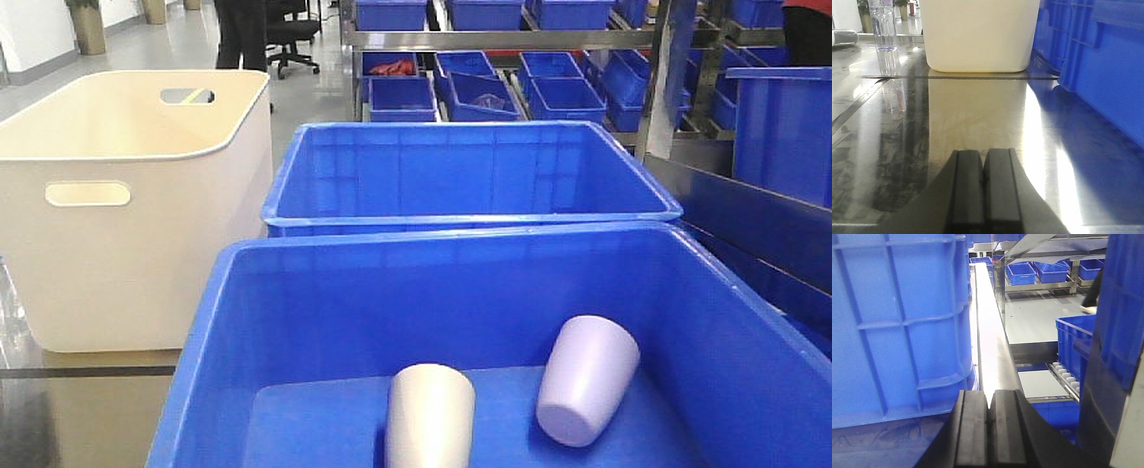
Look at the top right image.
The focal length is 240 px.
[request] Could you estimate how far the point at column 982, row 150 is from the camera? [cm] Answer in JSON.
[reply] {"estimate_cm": 25.9}
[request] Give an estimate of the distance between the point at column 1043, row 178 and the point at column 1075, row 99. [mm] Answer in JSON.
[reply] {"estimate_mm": 213}
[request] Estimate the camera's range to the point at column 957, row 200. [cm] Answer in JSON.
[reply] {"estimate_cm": 7.8}
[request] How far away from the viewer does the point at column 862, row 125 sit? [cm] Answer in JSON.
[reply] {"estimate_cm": 29.5}
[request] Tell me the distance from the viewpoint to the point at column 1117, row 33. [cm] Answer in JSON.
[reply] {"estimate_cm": 28.0}
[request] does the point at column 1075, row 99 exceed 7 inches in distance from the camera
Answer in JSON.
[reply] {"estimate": true}
